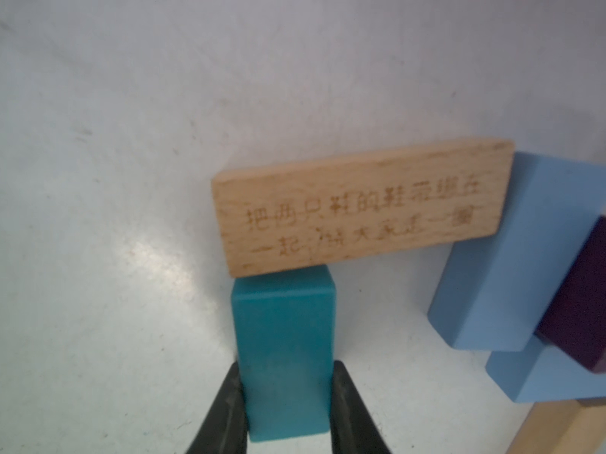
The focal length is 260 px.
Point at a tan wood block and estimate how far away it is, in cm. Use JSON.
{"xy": [335, 209], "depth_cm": 6.1}
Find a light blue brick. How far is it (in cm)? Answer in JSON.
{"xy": [537, 374], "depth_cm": 9.1}
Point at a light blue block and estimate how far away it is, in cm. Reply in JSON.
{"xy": [505, 271], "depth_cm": 7.3}
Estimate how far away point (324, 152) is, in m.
0.069
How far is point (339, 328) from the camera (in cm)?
9.2
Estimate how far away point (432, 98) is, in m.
0.067
